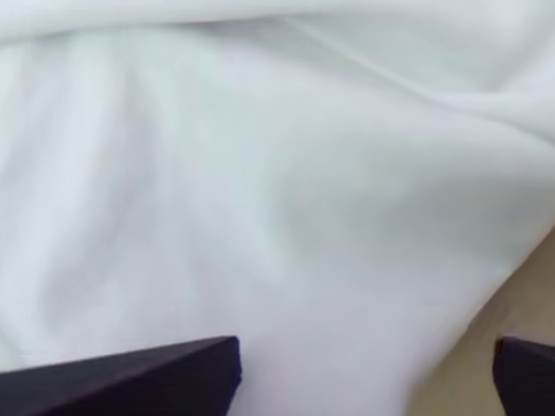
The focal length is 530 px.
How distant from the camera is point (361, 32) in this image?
125mm

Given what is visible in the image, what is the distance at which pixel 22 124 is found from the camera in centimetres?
16.2

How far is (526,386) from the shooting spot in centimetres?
9.0

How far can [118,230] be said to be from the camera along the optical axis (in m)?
0.151

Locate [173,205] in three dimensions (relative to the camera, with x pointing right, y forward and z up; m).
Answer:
(-0.030, 0.147, 0.001)

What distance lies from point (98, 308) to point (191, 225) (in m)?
0.042

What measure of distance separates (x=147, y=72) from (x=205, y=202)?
0.041 m

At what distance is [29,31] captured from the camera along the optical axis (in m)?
0.158

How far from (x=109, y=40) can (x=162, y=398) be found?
110mm

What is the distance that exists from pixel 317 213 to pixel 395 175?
0.022m

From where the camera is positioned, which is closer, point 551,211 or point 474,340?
point 551,211

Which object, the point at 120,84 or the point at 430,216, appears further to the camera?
the point at 120,84

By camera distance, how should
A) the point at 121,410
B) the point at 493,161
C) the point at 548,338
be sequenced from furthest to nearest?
the point at 548,338
the point at 493,161
the point at 121,410

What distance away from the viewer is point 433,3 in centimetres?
11.8

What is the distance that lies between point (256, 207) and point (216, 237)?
1.5 centimetres

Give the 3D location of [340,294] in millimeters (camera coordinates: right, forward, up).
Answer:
(16, 137, -23)

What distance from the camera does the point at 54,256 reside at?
0.155 m

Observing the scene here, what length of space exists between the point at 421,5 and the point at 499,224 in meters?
0.059

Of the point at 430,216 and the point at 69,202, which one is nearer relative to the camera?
the point at 430,216

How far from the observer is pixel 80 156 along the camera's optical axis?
151 mm

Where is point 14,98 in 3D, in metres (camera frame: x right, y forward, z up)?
(-0.092, 0.163, 0.037)

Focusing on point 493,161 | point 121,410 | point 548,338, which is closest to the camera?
point 121,410

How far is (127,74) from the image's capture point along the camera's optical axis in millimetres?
147
